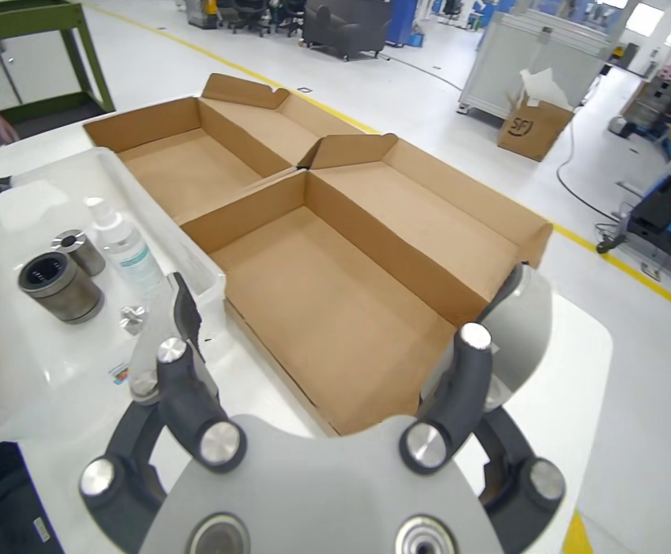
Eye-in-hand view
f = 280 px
(1) Which object has the greater depth, point (221, 71) or point (503, 327)?
Solution: point (221, 71)
(2) what's the real distance point (617, 255) to point (221, 71)
(Unit: cm) Leave out the unit.
Solution: 331.7
(3) What depth would a depth sensor at the camera report for point (397, 187)? (Unit: cm) Leave out the unit.
Solution: 46.5
(4) Point (386, 152) and point (106, 311): which one is nearer to the camera?
Solution: point (106, 311)
(5) i need the depth for point (617, 255)
(Unit: cm) Leave out the unit.
Solution: 145.5
(6) Tell me how far it is between point (386, 152) and point (51, 79). (Unit: cm) Leave out the unit.
Solution: 193.5
